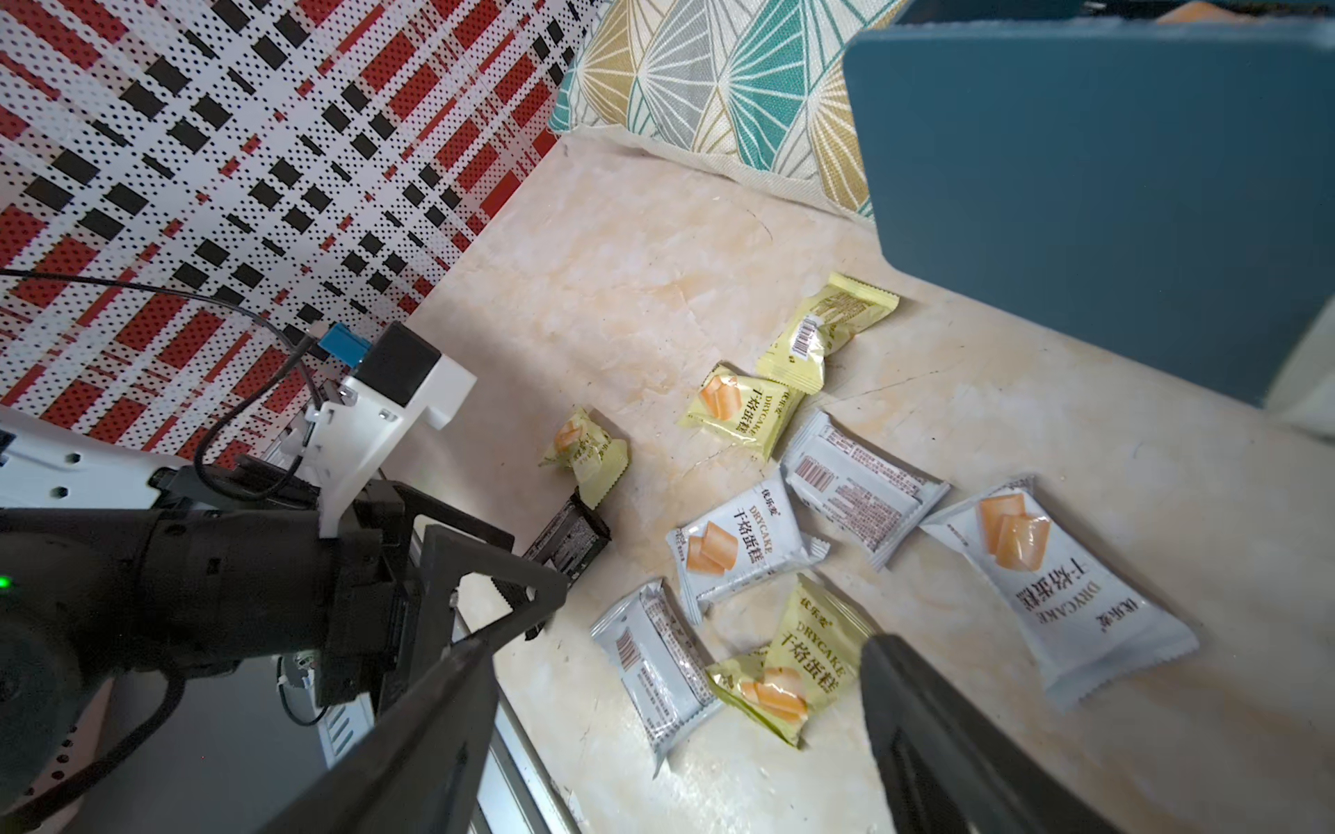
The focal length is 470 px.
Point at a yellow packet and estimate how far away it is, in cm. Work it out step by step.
Position in the image: (850, 305)
Edges: (778, 381), (867, 284)
Apparent span = sqrt((867 - 778)^2 + (381 - 284)^2) = 132 px
True span: about 8.0 cm
Depth = focal length * true span / apparent span = 470 * 8.0 / 132 = 28.5 cm
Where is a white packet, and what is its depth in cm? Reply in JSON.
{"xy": [1096, 632], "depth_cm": 18.6}
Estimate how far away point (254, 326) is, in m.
0.55
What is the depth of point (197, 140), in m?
0.46
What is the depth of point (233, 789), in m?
0.36
